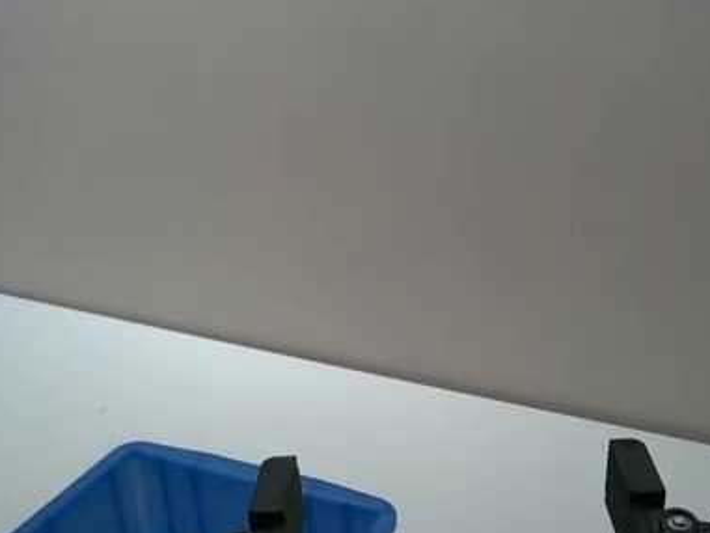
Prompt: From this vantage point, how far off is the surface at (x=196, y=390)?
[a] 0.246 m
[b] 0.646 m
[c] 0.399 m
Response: b

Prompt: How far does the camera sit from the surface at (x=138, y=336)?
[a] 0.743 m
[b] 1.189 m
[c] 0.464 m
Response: a

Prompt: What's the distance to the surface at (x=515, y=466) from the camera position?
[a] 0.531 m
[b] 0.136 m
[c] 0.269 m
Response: a

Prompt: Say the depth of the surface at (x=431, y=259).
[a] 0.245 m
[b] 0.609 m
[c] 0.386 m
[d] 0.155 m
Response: b

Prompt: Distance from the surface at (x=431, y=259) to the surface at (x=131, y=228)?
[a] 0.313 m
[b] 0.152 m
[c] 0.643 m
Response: a

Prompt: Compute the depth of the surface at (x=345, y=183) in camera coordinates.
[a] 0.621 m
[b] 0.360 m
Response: a

